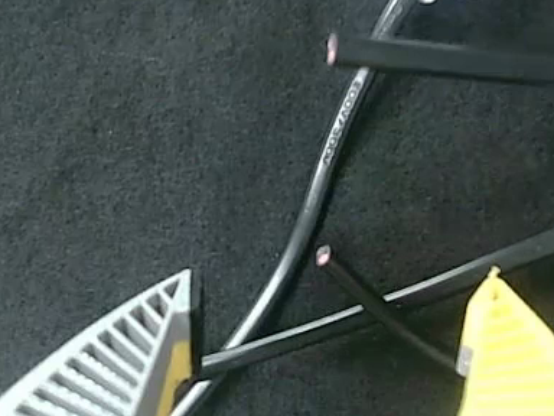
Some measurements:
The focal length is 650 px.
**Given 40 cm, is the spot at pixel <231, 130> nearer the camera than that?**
Yes

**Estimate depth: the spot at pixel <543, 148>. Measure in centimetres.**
14.6 cm

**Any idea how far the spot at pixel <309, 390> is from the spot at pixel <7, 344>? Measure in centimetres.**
7.7 cm

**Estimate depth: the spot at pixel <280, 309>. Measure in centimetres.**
15.3 cm

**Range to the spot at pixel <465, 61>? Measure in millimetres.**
115 mm

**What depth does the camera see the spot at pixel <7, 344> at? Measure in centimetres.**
16.5 cm

